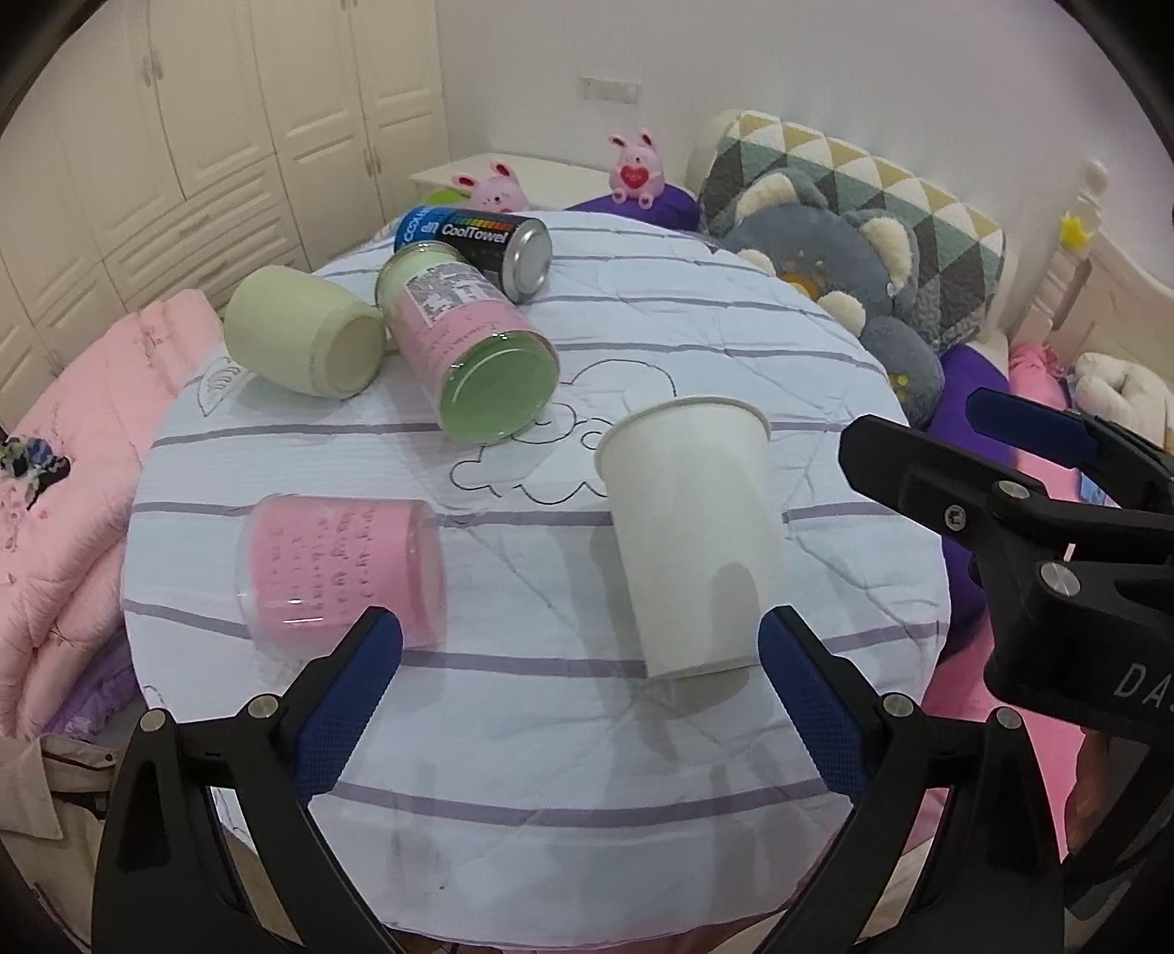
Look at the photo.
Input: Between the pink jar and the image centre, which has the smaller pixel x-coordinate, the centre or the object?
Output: the object
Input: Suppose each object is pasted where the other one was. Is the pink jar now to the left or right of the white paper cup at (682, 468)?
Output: right
